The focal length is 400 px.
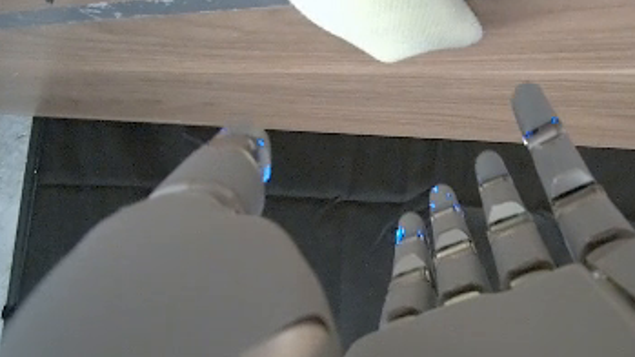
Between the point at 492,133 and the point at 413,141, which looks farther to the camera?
the point at 413,141

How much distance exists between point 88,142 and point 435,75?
68.7 centimetres

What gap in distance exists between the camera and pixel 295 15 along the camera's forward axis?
0.279 meters

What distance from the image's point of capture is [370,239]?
476 millimetres

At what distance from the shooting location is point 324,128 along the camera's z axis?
20.58 inches

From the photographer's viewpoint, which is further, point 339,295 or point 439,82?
point 339,295

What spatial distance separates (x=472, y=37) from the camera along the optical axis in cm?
24.0

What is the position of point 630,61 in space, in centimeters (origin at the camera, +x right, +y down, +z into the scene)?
(19.9, -7.0, 22.7)

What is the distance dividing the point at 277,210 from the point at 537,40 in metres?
0.387

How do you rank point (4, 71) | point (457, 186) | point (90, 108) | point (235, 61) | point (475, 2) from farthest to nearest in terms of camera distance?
point (90, 108) → point (4, 71) → point (457, 186) → point (235, 61) → point (475, 2)

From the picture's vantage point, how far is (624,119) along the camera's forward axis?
11.93 inches

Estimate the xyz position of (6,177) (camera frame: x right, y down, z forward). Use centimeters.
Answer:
(-58.6, 0.4, 94.1)

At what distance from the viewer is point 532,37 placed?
0.233 meters

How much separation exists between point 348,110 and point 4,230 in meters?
0.818

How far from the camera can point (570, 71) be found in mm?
258

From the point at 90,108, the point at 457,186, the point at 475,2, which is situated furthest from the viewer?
the point at 90,108

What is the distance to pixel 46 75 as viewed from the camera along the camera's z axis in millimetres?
553

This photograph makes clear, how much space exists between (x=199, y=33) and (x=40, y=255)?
669 millimetres

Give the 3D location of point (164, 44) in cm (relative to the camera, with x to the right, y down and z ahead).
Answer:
(-12.2, -10.2, 38.3)

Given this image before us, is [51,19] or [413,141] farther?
[413,141]

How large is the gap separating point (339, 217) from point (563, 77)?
0.300 meters

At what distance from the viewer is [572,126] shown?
0.344 m

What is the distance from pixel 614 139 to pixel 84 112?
737mm
